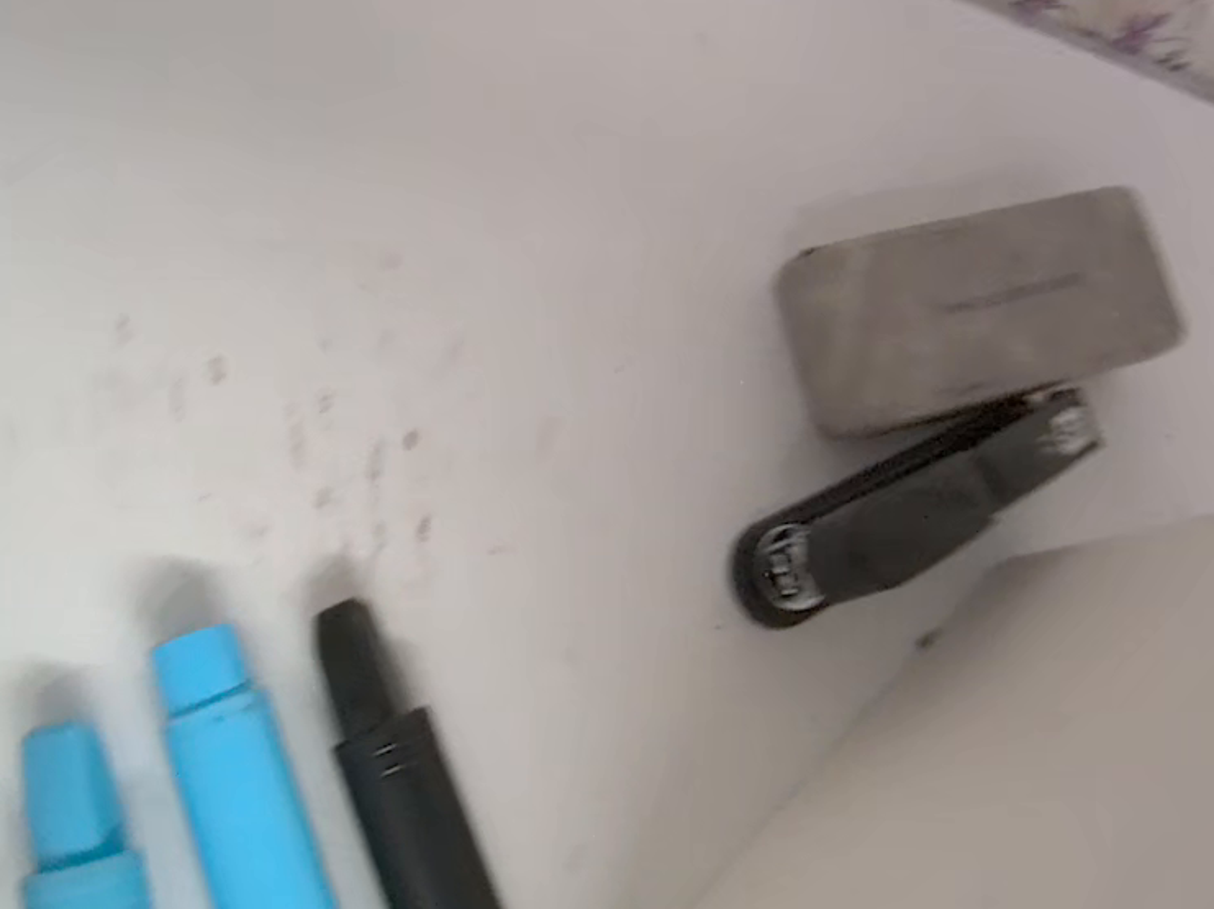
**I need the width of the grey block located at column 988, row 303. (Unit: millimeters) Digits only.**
64

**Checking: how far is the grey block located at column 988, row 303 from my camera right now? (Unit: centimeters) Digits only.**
41

